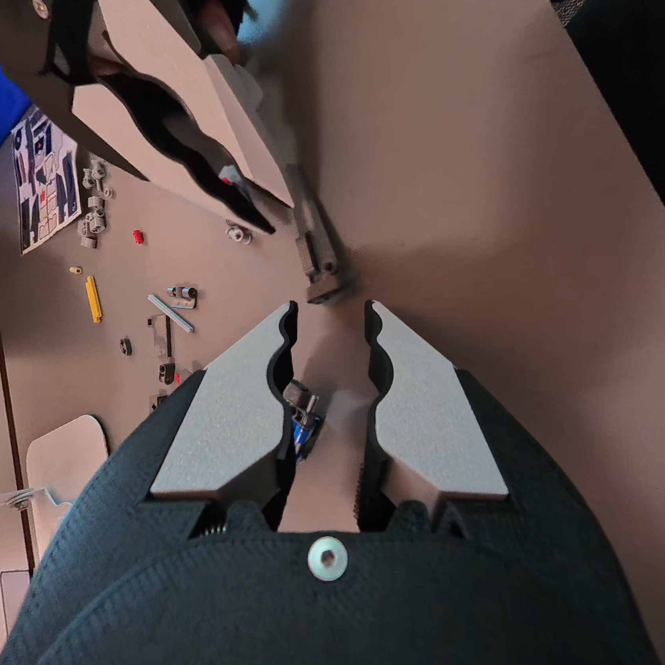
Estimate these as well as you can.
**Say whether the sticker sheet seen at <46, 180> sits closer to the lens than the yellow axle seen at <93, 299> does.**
No

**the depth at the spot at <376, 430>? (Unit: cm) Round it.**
About 7 centimeters

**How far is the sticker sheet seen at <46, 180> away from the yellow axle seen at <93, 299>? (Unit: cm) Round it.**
About 16 centimeters

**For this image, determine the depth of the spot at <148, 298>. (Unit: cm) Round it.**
About 25 centimeters

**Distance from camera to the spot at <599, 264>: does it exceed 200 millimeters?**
No

